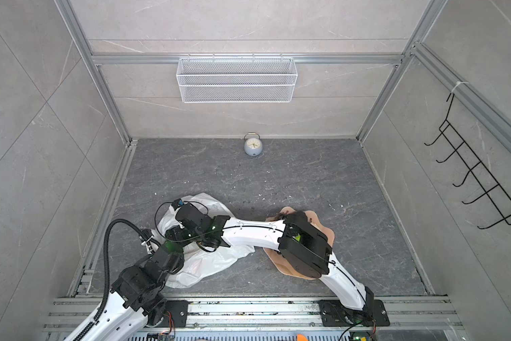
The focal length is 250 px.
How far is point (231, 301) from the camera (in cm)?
78.2
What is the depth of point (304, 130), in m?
1.224
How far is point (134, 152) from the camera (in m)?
1.180
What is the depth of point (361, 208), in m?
0.989
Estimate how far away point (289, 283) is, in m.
0.810
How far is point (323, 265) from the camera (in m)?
0.540
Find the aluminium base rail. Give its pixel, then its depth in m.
(191, 323), 0.741 m
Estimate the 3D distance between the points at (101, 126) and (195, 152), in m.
0.413
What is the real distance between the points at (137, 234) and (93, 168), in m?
0.454
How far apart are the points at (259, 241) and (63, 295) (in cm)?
72.5
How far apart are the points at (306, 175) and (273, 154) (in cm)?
18.2
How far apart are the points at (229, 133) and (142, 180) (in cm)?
47.3
